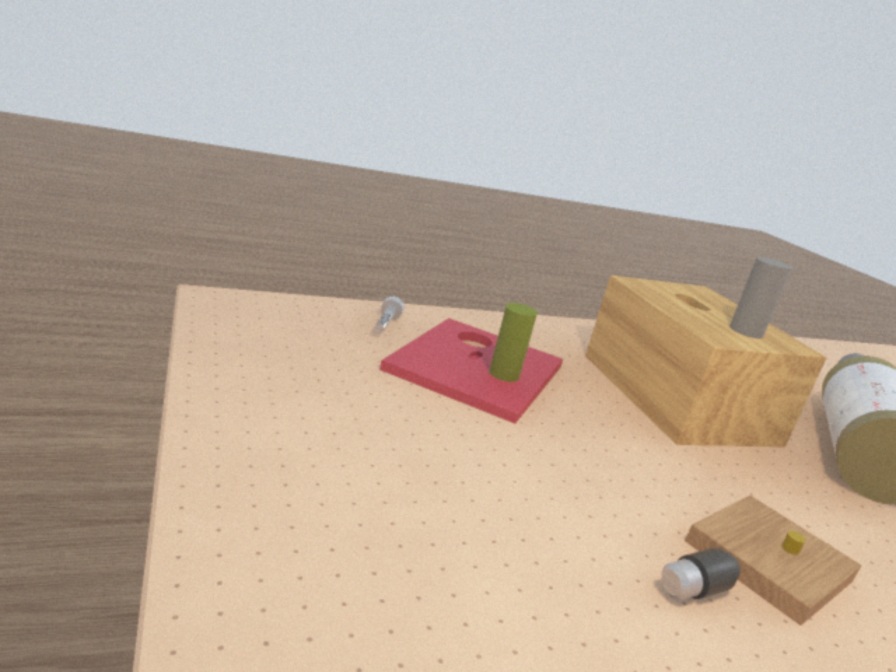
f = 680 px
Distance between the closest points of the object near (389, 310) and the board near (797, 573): 27 cm
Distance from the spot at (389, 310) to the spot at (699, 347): 24 cm
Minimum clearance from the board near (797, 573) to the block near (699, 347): 7 cm
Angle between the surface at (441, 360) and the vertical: 90°
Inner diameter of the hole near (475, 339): 3 cm
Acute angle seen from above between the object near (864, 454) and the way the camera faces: 19°
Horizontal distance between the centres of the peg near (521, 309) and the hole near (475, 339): 6 cm
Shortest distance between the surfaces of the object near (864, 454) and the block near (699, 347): 2 cm
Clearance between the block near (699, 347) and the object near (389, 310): 16 cm
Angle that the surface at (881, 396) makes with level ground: 23°
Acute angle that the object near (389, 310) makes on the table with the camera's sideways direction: 82°
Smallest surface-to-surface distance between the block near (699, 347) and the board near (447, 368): 4 cm
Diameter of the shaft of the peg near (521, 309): 2 cm
